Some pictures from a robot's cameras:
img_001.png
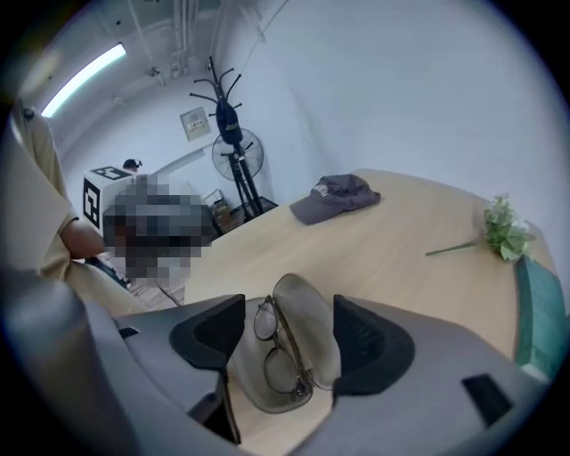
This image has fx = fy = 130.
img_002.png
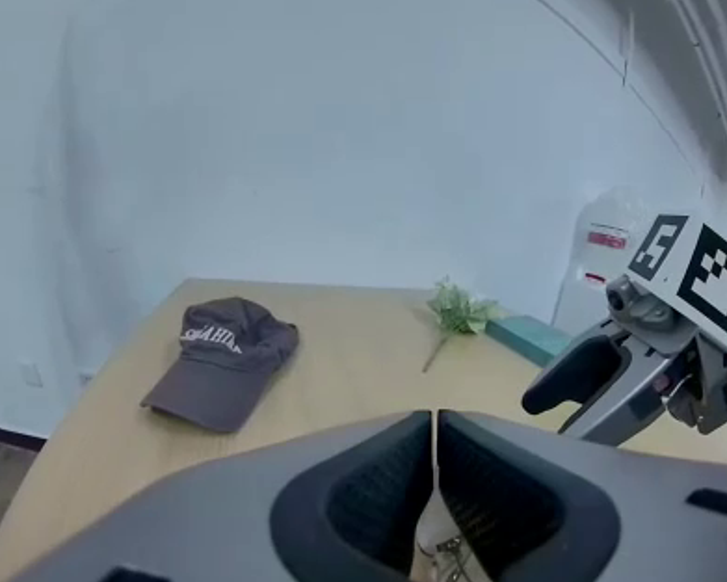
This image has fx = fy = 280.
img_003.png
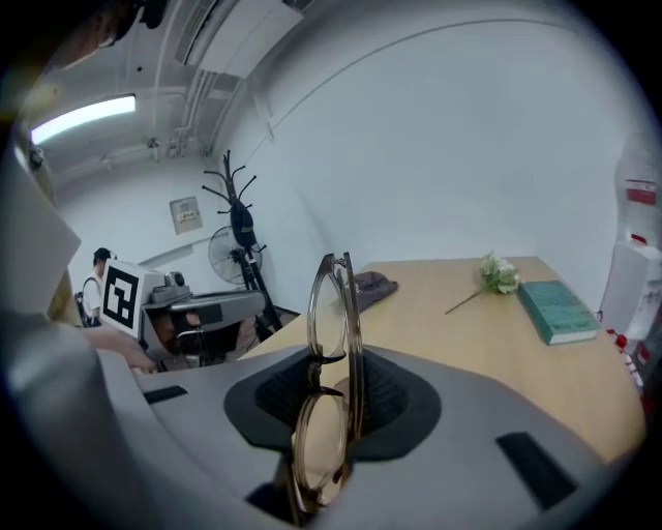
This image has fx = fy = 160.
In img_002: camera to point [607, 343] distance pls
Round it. 17 centimeters
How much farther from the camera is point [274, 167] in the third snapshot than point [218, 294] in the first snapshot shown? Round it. 122 centimeters
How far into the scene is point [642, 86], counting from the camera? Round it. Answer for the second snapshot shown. 116 centimeters
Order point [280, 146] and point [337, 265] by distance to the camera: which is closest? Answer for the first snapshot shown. point [337, 265]
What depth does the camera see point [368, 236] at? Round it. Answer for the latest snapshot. 114 centimeters
